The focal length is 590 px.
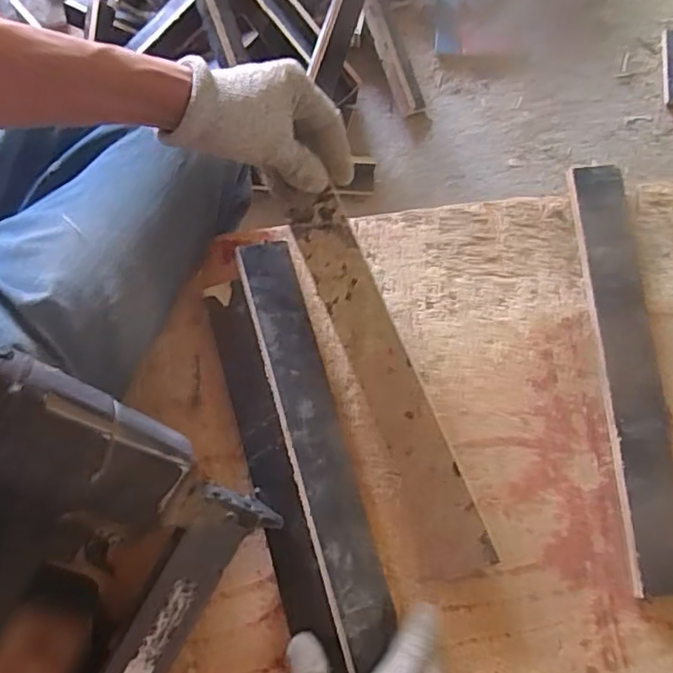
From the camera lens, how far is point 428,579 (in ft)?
1.621

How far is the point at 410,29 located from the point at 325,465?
1.158 m

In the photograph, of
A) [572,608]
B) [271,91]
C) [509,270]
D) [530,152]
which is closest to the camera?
[271,91]

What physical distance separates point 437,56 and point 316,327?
1007 millimetres

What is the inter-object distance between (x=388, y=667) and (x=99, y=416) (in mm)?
256

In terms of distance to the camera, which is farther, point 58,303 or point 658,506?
point 658,506

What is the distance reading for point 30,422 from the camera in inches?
14.62

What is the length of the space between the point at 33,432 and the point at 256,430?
184 mm

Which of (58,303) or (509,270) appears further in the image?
(509,270)

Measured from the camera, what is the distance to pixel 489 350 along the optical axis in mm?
531

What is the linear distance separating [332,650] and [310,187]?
353mm

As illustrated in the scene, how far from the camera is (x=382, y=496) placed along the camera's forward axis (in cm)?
51.1

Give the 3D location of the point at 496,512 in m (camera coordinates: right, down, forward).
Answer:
(0.134, 0.147, 0.501)

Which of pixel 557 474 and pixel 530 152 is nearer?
pixel 557 474

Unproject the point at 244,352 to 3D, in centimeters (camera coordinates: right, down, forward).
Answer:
(-8.2, 1.4, 53.6)

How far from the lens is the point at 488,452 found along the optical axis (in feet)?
1.684

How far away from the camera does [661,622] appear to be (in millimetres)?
475

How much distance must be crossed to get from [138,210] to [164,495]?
23.0 centimetres

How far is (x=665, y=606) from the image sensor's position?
1.559 ft

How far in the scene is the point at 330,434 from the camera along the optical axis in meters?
0.497

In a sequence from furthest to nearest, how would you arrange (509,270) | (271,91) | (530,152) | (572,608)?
(530,152), (509,270), (572,608), (271,91)

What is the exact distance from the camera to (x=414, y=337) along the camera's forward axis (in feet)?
1.757

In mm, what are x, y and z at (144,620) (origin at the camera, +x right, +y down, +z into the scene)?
(-142, 210, 451)
